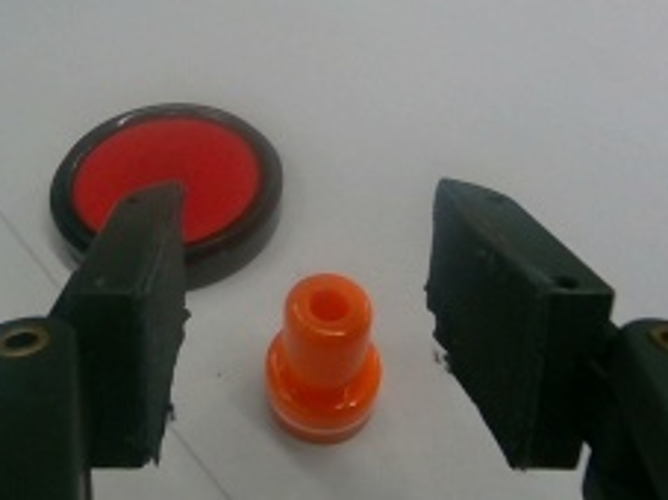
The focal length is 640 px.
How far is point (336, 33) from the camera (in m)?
0.264
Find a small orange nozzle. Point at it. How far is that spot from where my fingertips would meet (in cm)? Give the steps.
Where the fingertips would meet: at (302, 233), depth: about 11.2 cm
Small orange nozzle: at (325, 369), depth: about 13.2 cm
Forward = object depth - fingertip depth = 13.2 - 11.2 = 2.0 cm
Right of the fingertips: about 0.6 cm
Down from the fingertips: about 2.9 cm
Total distance = sqrt(forward^2 + right^2 + down^2) = sqrt(2.0^2 + 0.6^2 + 2.9^2) = 3.6 cm
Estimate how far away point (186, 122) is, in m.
0.208
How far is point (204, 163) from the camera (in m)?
0.195
